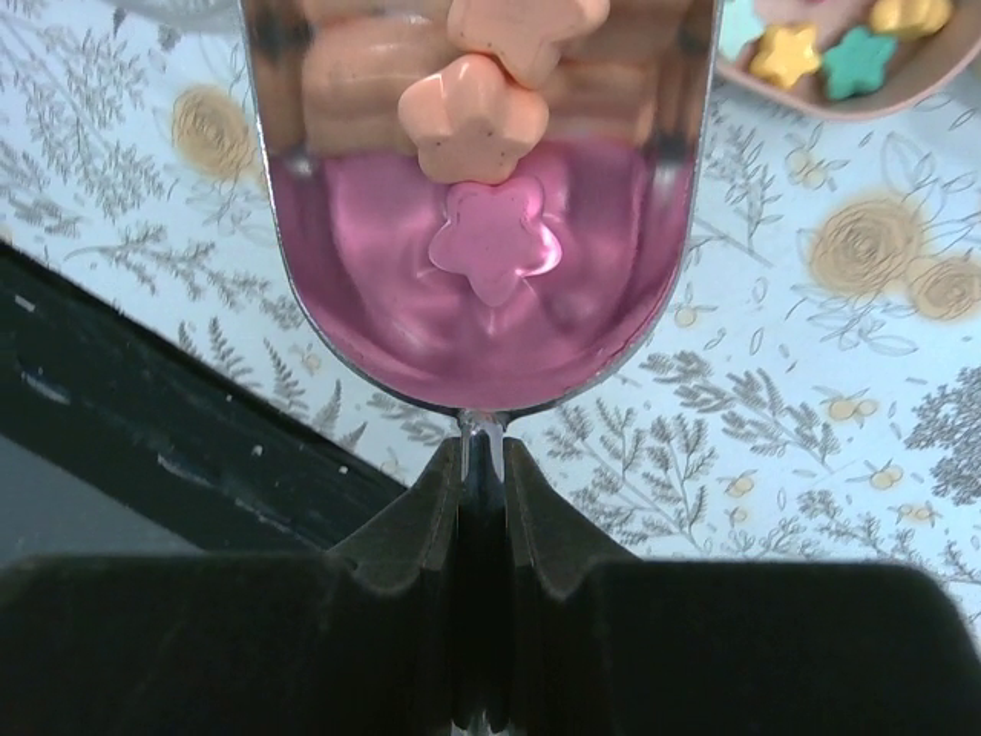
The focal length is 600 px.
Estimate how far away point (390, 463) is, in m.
0.34
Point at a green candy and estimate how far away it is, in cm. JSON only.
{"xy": [853, 68], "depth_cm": 20.8}
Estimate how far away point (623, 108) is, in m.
0.10
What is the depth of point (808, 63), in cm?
20.9
